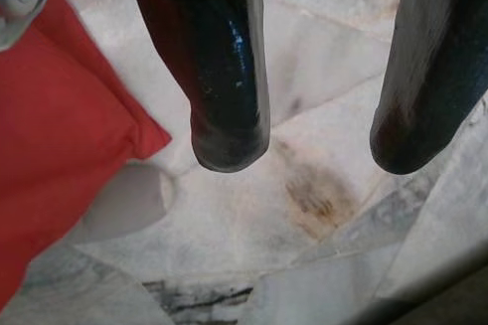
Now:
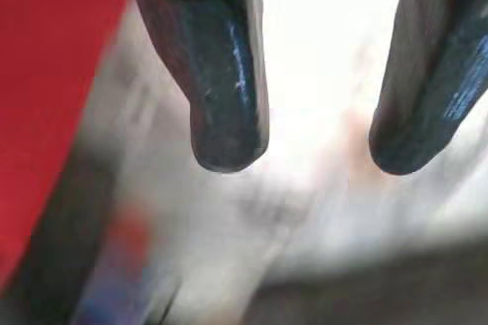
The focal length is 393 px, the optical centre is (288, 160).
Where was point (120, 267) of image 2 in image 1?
out of view
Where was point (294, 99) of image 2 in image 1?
hidden
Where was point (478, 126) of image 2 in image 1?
hidden
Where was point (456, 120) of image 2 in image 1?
on the gripper
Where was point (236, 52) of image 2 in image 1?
on the gripper
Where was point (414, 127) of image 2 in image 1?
on the gripper
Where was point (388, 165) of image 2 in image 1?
on the gripper
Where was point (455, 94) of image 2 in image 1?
on the gripper
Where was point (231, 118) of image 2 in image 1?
on the gripper
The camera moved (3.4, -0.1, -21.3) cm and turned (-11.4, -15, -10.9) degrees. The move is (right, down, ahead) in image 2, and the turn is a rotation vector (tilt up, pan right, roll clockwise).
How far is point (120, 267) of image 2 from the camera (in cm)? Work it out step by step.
Match in image 1: out of view, so can't triangulate
Depth ≈ 83.6 cm
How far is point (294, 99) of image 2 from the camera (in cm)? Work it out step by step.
Match in image 1: hidden, so can't triangulate
Depth ≈ 84.2 cm
